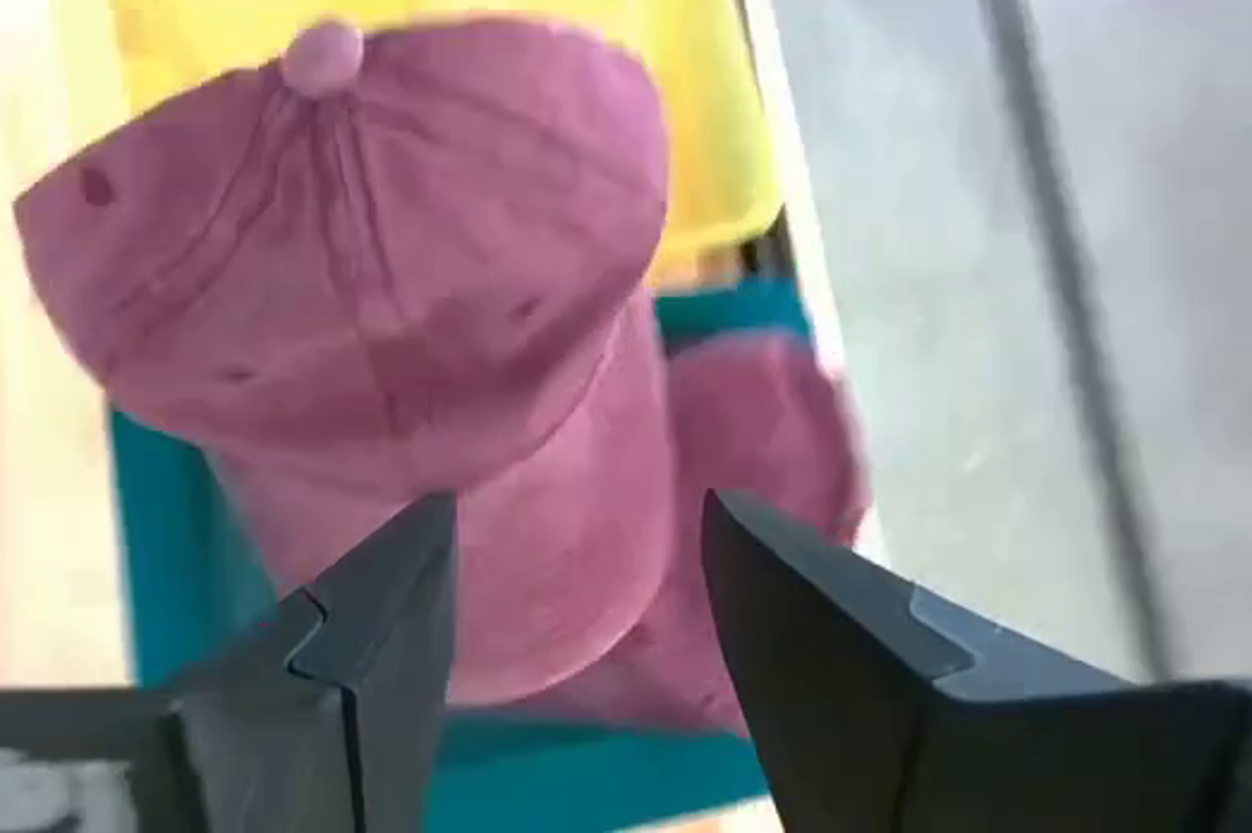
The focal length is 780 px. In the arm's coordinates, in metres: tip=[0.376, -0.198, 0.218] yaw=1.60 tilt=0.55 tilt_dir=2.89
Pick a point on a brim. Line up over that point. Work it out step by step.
Brim: at (566, 518)
Where the gripper would land: (493, 535)
Offset right in the picture ≈ 0.022 m
Offset up in the picture ≈ 0.004 m
Picture right, in the arm's axes = (cos(yaw), sin(yaw)) = (cos(1.60), sin(1.60)) = (-0.029, 1.000)
Picture up, in the arm's axes = (-sin(yaw), cos(yaw)) = (-1.000, -0.029)
Move = offset right · picture right + offset up · picture up = 0.022 · (-0.029, 1.000) + 0.004 · (-1.000, -0.029) = (-0.005, 0.022) m
Target = tip + move = (0.376, -0.198) + (-0.005, 0.022) = (0.371, -0.176) m
Length of the move = √((-0.005)² + 0.022²) = 0.023 m
Already lined up (within 0.02 m)? 0.023 ≥ 0.02, so no
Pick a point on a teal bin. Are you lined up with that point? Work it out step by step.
Teal bin: at (530, 776)
Where the gripper would land: (493, 535)
Offset right in the picture ≈ 0.026 m
Offset up in the picture ≈ -0.093 m
Picture right, in the arm's axes = (cos(yaw), sin(yaw)) = (cos(1.60), sin(1.60)) = (-0.029, 1.000)
Picture up, in the arm's axes = (-sin(yaw), cos(yaw)) = (-1.000, -0.029)
Move = offset right · picture right + offset up · picture up = 0.026 · (-0.029, 1.000) + (-0.093) · (-1.000, -0.029) = (0.092, 0.029) m
Target = tip + move = (0.376, -0.198) + (0.092, 0.029) = (0.468, -0.169) m
Length of the move = √(0.092² + 0.029²) = 0.096 m
Lined up (within 0.02 m)? 0.096 ≥ 0.02, so no
